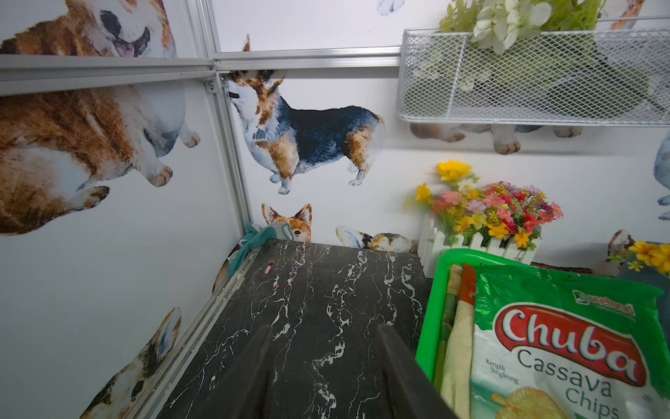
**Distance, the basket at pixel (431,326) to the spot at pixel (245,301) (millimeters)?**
362 millimeters

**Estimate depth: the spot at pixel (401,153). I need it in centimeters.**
52.9 centimeters

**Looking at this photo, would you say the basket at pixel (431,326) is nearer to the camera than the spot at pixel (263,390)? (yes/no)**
No

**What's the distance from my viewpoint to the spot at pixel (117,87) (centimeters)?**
32.3 centimeters

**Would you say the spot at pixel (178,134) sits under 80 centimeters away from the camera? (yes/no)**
Yes

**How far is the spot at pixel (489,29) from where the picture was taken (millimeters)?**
281 millimeters

